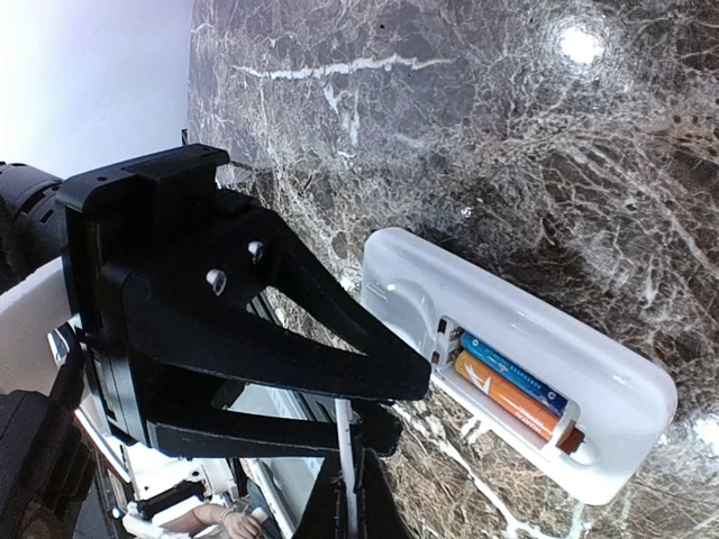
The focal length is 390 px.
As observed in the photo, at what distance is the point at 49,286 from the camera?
81 mm

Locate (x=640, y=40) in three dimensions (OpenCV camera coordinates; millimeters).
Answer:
(74, -58, 65)

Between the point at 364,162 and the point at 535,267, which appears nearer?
the point at 535,267

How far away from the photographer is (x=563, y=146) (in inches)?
3.74

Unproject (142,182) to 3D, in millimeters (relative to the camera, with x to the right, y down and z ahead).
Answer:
(-54, -23, 89)

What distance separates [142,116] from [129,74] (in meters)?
0.079

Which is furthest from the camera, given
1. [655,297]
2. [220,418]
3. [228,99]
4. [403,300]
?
[228,99]

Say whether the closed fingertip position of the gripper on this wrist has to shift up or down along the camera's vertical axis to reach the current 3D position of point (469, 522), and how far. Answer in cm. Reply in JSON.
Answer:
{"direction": "down", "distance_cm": 7.7}

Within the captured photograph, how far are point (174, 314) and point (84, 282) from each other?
34mm

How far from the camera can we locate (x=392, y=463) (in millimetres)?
214

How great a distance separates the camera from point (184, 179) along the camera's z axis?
10.0 centimetres

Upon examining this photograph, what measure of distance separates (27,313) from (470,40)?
0.517 ft

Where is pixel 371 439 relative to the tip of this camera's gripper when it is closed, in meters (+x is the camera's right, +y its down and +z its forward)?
(0.006, -0.001, 0.014)

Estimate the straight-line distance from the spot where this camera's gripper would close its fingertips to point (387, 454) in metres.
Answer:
0.022

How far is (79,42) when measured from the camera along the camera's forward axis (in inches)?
16.87

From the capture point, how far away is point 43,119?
1.527 ft

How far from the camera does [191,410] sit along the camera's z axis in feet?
0.339

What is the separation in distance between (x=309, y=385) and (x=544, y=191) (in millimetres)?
87

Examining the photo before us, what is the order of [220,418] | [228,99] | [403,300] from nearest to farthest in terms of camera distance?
[220,418] → [403,300] → [228,99]

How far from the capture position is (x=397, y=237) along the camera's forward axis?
0.149 meters

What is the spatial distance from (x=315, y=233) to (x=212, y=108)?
0.280 metres

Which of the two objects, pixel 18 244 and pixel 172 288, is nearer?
pixel 172 288

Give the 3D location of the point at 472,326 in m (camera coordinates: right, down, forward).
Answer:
(0.038, 0.017, 0.114)

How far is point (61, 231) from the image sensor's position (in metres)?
0.079

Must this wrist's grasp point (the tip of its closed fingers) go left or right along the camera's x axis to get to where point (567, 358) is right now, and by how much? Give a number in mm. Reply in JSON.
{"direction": "right", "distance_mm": 58}

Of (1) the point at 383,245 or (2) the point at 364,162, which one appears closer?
(1) the point at 383,245

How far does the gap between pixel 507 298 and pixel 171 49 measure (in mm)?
642
